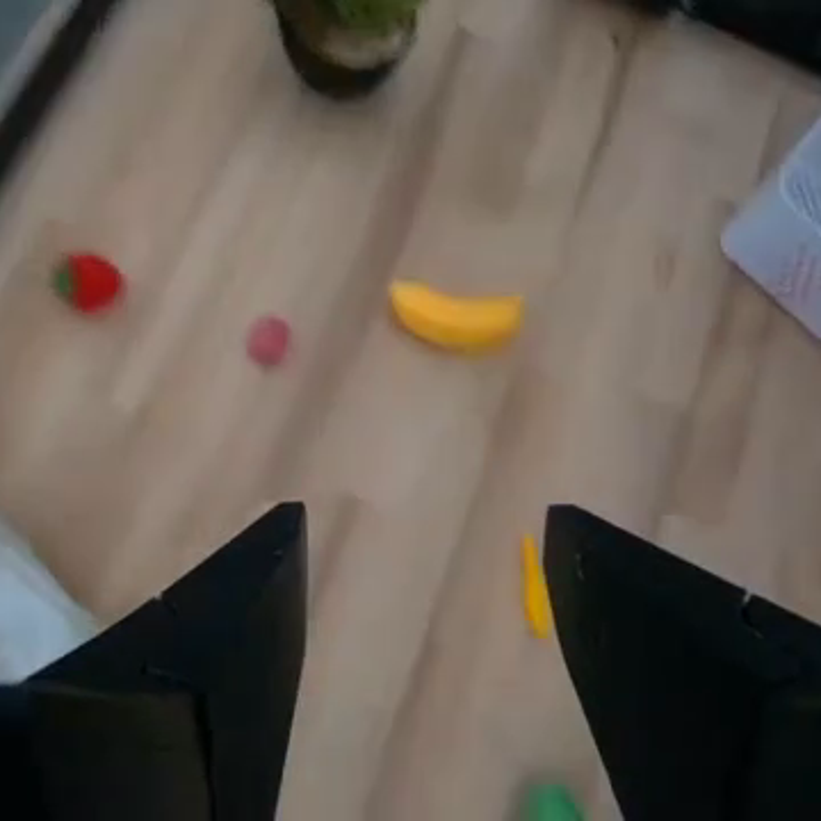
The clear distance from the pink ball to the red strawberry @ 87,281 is 9.0 cm.
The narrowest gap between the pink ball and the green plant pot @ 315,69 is 18.0 cm.
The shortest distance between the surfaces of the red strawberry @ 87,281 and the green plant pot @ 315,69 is 19.9 cm.
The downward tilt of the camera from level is 71 degrees.
